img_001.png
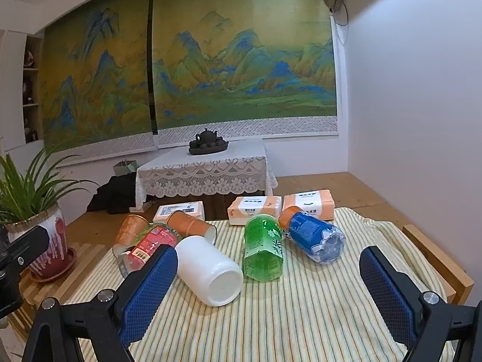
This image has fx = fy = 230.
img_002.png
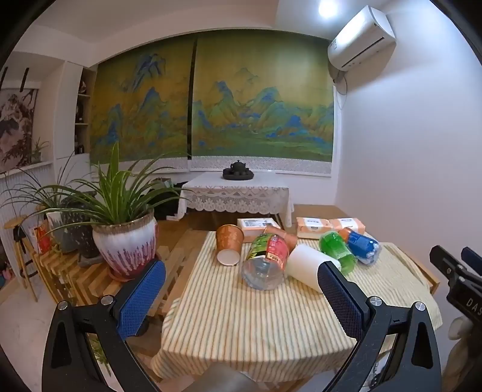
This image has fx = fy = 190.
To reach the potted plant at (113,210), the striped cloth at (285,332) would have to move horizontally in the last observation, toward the left.
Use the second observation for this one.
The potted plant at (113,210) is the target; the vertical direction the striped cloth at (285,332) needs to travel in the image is up.
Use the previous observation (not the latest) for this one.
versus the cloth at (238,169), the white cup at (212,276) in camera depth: closer
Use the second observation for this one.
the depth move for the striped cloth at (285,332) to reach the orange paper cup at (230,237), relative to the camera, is farther
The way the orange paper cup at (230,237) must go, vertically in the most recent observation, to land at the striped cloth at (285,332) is down.
